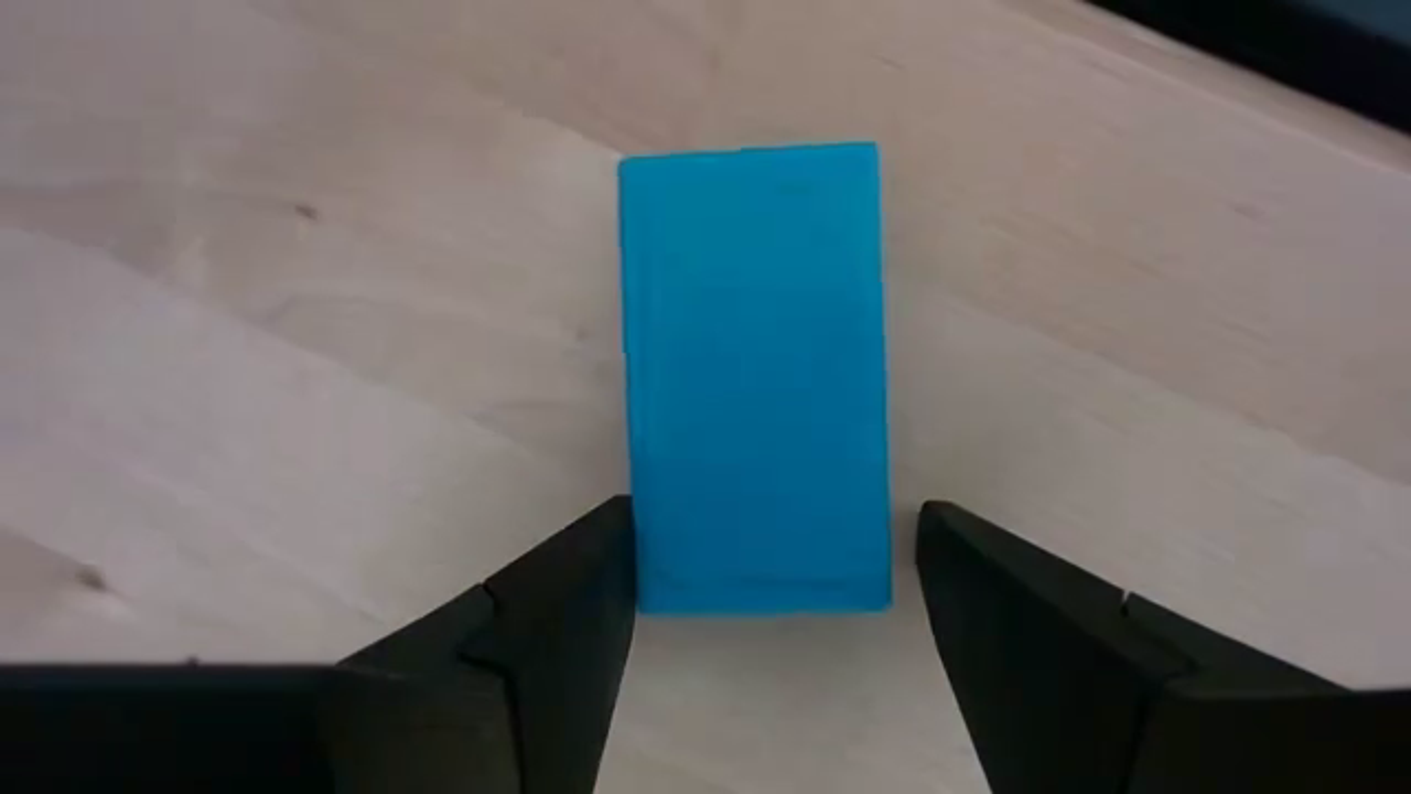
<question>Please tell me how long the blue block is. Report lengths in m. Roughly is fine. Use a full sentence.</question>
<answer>Based on the photo, the length of the blue block is estimated at 0.06 m.</answer>
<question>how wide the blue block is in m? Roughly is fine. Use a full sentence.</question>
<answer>The blue block has a width of 0.03 m.</answer>
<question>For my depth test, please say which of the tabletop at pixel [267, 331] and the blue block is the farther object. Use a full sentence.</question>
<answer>Checking the tabletop against the blue block, the farther from the camera turns out to be the tabletop.</answer>
